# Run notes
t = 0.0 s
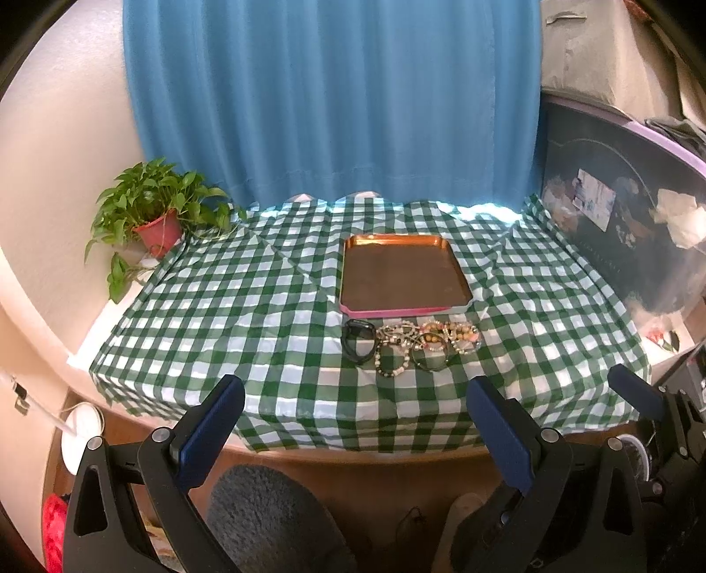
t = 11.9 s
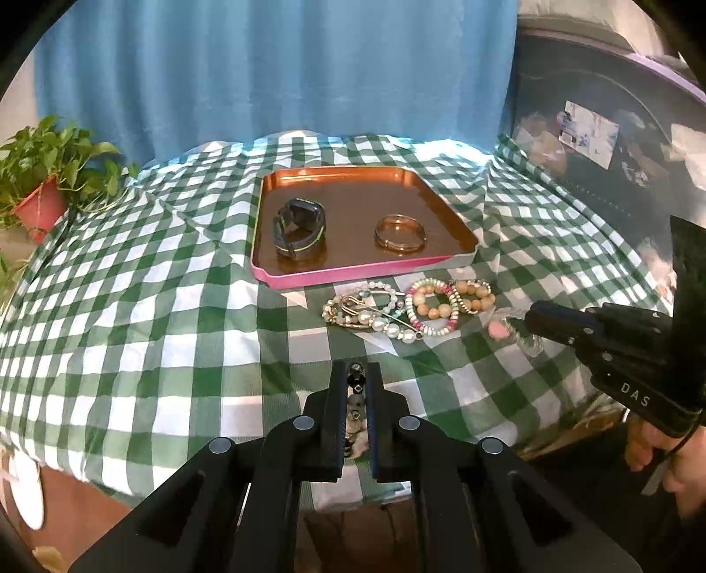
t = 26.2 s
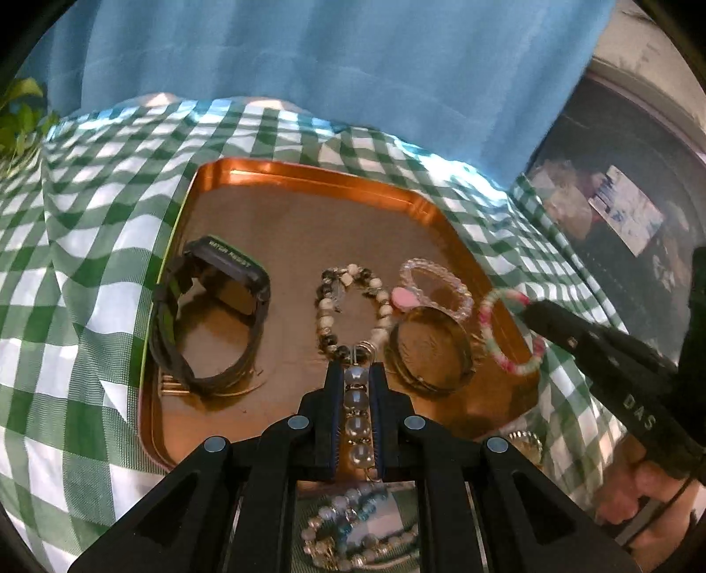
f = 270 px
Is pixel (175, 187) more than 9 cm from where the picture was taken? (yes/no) Yes.
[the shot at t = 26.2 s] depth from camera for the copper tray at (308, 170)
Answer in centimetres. 23.9
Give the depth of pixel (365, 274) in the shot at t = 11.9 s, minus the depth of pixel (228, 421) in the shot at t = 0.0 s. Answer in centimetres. 16.1
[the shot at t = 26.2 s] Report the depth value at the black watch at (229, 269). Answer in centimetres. 11.1
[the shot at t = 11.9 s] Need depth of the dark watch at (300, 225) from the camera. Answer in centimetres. 29.8
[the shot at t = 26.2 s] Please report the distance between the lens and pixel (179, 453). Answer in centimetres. 8.5
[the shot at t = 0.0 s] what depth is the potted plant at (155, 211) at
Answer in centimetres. 58.1
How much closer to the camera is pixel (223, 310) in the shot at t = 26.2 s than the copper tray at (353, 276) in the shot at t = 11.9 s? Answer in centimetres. 11.5
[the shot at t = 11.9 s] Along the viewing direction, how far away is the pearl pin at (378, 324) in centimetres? 21.6
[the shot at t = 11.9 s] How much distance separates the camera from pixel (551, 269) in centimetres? 28.0
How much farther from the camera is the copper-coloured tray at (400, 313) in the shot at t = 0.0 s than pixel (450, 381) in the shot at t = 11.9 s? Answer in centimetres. 27.9
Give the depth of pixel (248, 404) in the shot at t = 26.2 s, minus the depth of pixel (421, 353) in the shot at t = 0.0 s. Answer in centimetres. -30.5
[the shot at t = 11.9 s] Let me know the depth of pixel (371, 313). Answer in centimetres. 22.3
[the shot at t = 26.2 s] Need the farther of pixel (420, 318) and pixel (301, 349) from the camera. pixel (420, 318)
